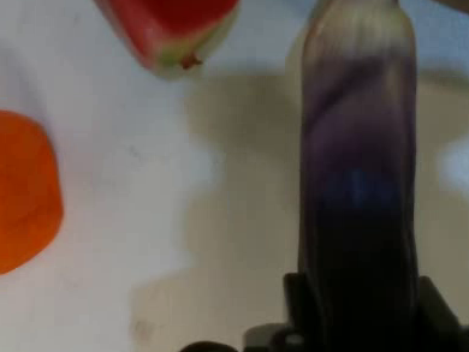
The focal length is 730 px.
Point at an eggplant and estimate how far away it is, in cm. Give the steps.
Location: (360, 61)
Endpoints: (302, 180), (414, 175)
Span in the image = √((414 - 302)² + (180 - 175)²) = 112 px
Physical span ≈ 2.5 cm
Depth = focal length · physical span / span in the image = 730 · 2.5 / 112 = 16.3 cm
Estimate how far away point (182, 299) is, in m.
0.264
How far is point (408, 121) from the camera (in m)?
0.161
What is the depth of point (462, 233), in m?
0.240
